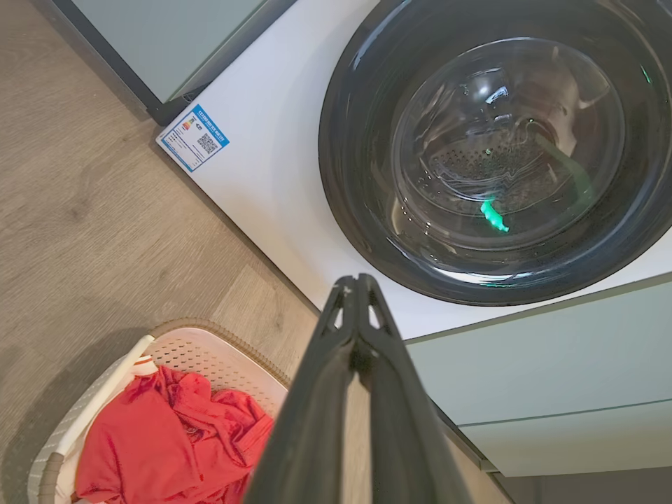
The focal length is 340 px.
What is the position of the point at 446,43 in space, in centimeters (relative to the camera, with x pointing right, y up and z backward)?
(12.3, 23.3, -36.4)

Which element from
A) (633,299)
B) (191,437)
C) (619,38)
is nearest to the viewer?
(619,38)

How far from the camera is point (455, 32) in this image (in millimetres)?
352

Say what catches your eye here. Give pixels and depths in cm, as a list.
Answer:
- basket (199, 349): 44.1 cm

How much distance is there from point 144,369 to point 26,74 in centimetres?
44.3

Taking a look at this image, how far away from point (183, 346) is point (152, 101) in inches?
15.07

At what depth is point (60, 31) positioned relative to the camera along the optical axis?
1.771 feet

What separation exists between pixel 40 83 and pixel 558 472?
163.4 cm

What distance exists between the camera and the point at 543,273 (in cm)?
50.8

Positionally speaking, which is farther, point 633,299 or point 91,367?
point 633,299

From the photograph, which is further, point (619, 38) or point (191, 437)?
point (191, 437)

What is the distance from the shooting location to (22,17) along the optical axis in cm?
50.0

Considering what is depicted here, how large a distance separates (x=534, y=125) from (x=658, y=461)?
3.741ft

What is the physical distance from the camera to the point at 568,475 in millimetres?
1124

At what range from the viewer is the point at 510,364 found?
2.443ft

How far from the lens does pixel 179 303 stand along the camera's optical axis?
21.57 inches

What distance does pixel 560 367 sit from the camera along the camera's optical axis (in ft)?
2.349

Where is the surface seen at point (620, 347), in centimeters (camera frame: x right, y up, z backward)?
(56.9, -19.3, -63.4)
